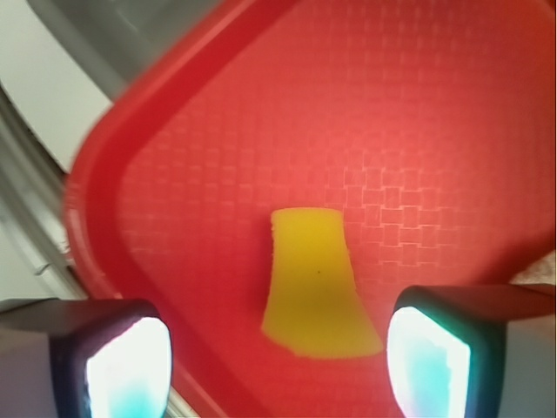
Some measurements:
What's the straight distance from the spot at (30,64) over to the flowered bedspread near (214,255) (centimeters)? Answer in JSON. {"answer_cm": null}
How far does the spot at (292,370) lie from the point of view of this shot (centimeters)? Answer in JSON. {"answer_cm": 12.9}
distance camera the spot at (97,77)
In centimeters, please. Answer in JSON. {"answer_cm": 13.8}
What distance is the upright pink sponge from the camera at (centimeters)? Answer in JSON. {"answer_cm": null}
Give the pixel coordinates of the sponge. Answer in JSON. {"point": [315, 288]}
